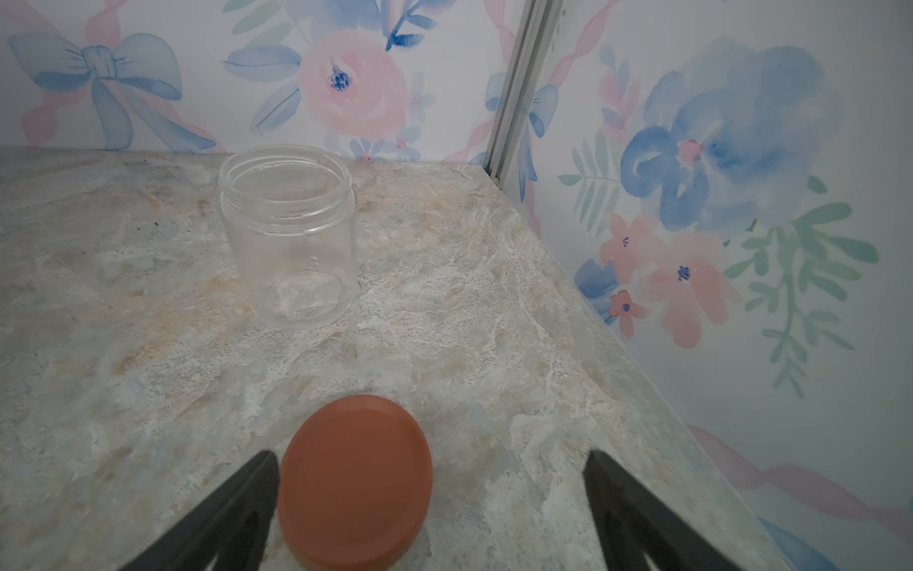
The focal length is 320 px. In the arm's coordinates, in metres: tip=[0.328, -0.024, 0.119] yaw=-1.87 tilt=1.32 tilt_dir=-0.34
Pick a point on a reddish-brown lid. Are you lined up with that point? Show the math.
Reddish-brown lid: at (356, 462)
Spot straight below the gripper: (407, 552)
Gap right in the image ≈ -0.031 m
Gap up in the image ≈ 0.035 m
Image right, in the arm's axes = (cos(yaw), sin(yaw)) = (cos(-1.87), sin(-1.87)) = (-0.295, -0.956)
Image up, in the arm's axes = (-sin(yaw), cos(yaw)) = (0.956, -0.295)
Move = gap right · image right + gap up · image up = -0.031 · (-0.295, -0.956) + 0.035 · (0.956, -0.295) = (0.043, 0.019) m
New position = tip + move = (0.328, -0.024) + (0.043, 0.019) = (0.371, -0.005) m
Distance to move = √(0.043² + 0.019²) = 0.047 m
Lined up (within 0.02 m)? 0.047 ≥ 0.02, so no
